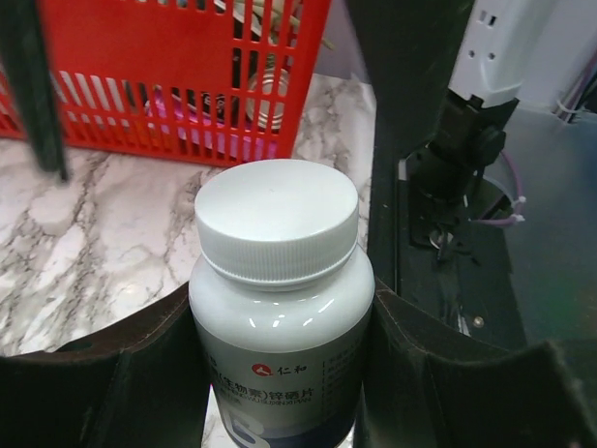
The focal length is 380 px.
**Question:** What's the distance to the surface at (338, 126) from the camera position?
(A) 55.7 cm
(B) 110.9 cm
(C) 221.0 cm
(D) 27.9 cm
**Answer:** A

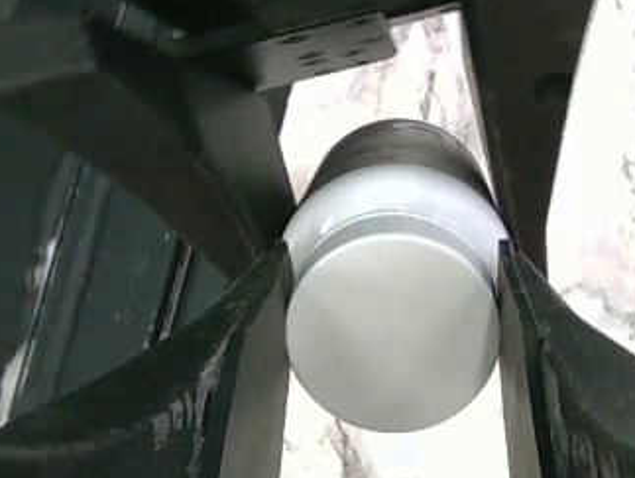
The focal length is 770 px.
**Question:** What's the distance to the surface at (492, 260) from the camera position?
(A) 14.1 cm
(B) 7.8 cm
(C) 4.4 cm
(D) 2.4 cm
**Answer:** A

